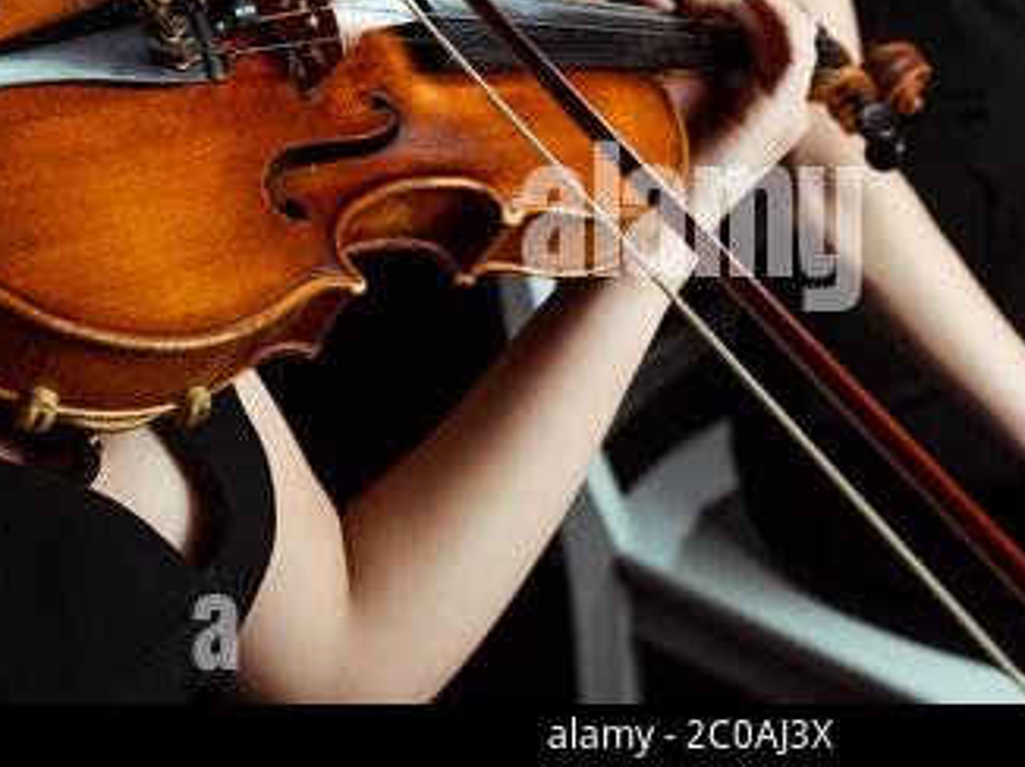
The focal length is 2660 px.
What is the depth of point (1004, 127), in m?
1.76
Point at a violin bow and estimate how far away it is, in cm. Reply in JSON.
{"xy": [753, 303], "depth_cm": 129.9}
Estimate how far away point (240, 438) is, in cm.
137.4
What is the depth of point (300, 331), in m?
1.32
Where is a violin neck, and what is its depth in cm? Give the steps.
Pixel: (605, 36)
Opposite edges: (404, 29), (847, 58)
Size in the image = √((847 - 404)² + (58 - 29)²) = 444 px
Actual size ≈ 24.4 cm
Depth = focal length · actual size / size in the image = 2660 · 24.4 / 444 = 146.2 cm
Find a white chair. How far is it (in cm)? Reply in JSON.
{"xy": [690, 495], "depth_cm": 185.5}
